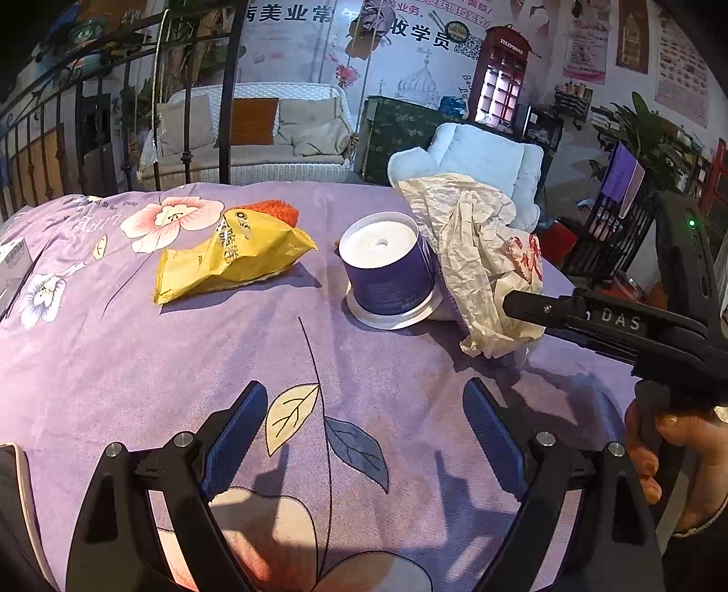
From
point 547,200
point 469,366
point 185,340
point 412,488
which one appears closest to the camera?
point 412,488

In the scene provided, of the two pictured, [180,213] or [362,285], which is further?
[180,213]

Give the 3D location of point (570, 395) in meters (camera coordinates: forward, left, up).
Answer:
(0.199, -0.191, -0.084)

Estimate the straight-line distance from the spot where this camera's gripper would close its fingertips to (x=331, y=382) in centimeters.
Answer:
6.0

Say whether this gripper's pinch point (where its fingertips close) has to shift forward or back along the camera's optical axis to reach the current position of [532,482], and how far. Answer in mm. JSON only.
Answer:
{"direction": "back", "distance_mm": 77}

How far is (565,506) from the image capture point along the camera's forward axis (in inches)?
4.67

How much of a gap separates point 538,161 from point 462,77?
1310 mm

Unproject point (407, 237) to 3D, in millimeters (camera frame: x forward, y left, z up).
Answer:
(200, -31, 50)

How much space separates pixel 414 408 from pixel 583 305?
12.5cm

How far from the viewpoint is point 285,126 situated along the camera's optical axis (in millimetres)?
1374

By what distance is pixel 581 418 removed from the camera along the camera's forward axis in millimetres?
178

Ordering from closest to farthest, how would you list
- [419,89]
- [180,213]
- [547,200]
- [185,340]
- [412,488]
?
[412,488] → [185,340] → [180,213] → [419,89] → [547,200]

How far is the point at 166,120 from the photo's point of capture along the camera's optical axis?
1.018 m

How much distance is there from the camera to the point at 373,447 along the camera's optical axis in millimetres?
153

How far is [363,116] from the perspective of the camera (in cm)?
200.6

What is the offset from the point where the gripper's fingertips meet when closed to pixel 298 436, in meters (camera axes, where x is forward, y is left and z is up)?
(0.019, 0.039, -0.042)

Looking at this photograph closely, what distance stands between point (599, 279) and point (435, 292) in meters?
2.160

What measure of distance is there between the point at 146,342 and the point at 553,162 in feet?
10.956

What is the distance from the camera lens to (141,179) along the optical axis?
36.18 inches

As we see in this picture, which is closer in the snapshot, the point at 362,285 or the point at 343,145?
the point at 362,285

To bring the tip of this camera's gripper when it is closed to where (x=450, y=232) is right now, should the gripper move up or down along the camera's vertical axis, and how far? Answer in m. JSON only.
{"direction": "up", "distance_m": 0.090}

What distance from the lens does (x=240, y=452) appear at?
0.081m

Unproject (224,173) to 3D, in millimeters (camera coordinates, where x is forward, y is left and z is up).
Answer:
(669, 408, 384)

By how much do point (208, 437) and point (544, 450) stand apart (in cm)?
10.3

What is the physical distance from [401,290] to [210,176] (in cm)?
125.9

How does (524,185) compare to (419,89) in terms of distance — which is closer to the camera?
(524,185)

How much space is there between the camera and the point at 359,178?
2.186 m
